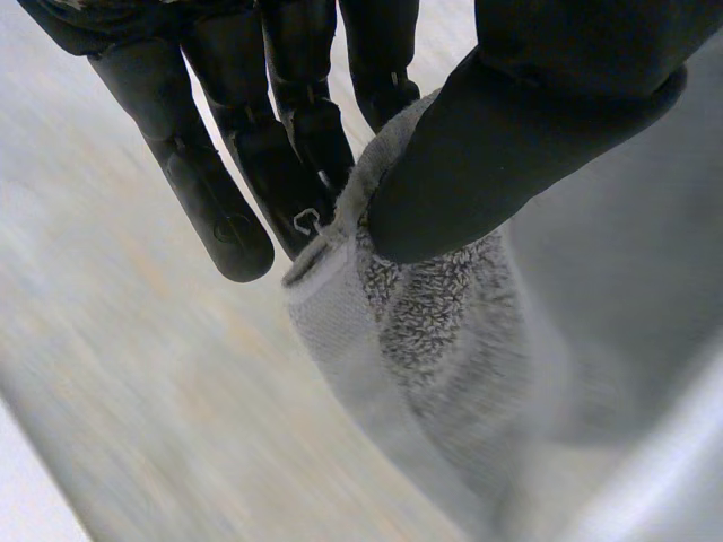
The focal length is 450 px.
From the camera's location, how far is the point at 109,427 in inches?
20.63

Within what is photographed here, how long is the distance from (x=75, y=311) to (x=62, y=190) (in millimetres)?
173

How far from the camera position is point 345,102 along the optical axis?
0.652 metres

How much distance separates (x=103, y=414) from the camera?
52.8 centimetres

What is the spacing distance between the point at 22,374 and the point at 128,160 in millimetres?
305

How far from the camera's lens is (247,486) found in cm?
51.1

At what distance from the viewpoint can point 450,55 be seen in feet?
2.237

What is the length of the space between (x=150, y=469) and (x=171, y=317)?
17.9cm

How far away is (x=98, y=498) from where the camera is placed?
50.3 centimetres

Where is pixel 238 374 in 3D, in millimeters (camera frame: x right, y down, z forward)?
(-152, 123, 545)

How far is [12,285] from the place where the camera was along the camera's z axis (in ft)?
1.857

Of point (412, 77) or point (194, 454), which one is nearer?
point (194, 454)

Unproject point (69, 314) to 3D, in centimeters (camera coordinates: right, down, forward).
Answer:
(-37.2, 5.0, 55.8)

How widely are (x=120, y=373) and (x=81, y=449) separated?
0.310 feet

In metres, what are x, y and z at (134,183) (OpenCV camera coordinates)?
(-0.313, -0.126, 0.606)

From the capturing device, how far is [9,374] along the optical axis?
0.537m

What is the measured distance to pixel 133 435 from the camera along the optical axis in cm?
52.2

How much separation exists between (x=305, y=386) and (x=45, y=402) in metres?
0.313

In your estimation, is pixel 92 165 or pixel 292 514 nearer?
pixel 292 514

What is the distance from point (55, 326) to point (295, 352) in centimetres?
30.4

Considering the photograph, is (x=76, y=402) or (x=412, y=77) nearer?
(x=76, y=402)
